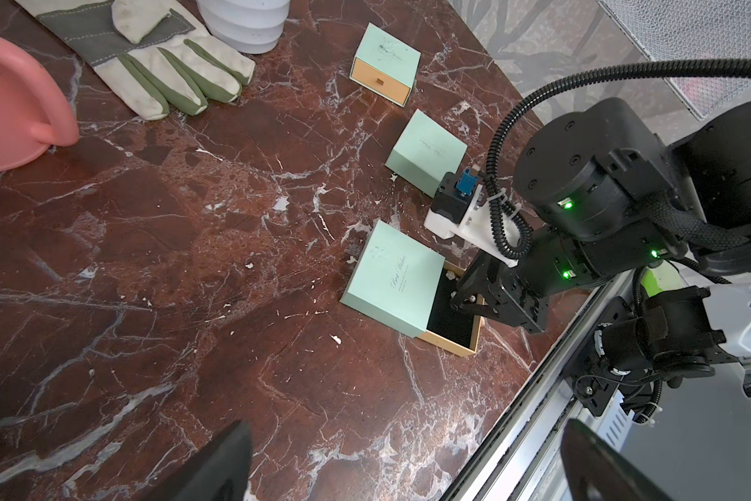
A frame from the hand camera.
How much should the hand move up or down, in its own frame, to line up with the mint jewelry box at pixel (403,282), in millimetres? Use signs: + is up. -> -85
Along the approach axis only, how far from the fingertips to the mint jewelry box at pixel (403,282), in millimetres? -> 232
